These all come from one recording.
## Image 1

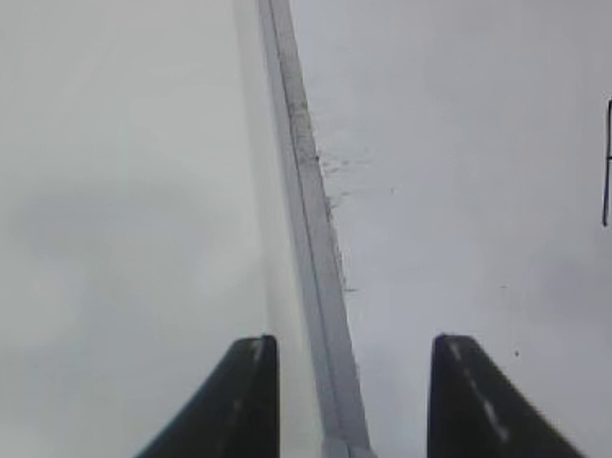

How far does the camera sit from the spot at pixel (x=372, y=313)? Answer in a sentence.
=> The camera sees the spot at pixel (x=372, y=313) at a depth of 13.9 inches.
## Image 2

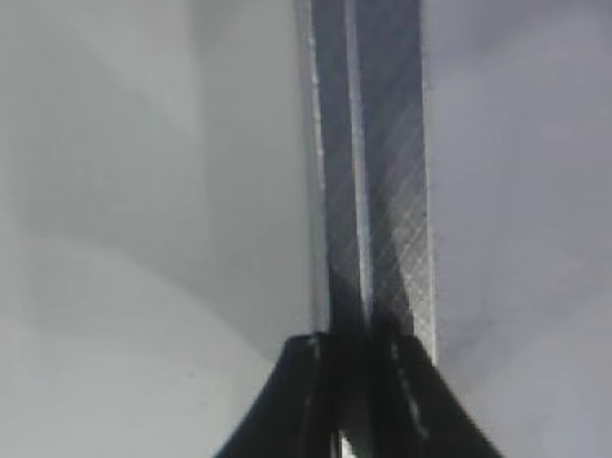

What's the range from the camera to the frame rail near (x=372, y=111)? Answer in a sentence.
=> Along the camera's viewing axis, the frame rail near (x=372, y=111) is 4.2 inches out.
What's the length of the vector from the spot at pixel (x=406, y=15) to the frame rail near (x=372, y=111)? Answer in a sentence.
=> Measured point to point, the spot at pixel (x=406, y=15) and the frame rail near (x=372, y=111) are 0.5 inches apart.
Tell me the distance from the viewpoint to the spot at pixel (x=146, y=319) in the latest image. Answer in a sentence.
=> The photo places the spot at pixel (x=146, y=319) in the latest image at a depth of 4.8 inches.
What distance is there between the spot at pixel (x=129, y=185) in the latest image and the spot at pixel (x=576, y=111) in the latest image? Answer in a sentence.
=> A string stretched from the spot at pixel (x=129, y=185) in the latest image to the spot at pixel (x=576, y=111) in the latest image would measure 2.6 inches.
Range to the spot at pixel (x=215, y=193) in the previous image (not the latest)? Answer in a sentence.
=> Measured from the camera, the spot at pixel (x=215, y=193) in the previous image (not the latest) is 15.6 inches away.
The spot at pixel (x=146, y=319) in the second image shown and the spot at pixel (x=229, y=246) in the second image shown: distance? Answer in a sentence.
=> The actual distance between the spot at pixel (x=146, y=319) in the second image shown and the spot at pixel (x=229, y=246) in the second image shown is close to 0.7 inches.
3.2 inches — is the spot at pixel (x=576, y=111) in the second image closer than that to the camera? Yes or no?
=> No.
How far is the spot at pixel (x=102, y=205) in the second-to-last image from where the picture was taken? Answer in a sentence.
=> The depth of the spot at pixel (x=102, y=205) in the second-to-last image is 15.6 inches.
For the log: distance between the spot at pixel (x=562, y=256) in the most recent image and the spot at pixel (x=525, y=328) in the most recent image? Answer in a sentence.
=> The real-world distance between the spot at pixel (x=562, y=256) in the most recent image and the spot at pixel (x=525, y=328) in the most recent image is approximately 0.5 inches.
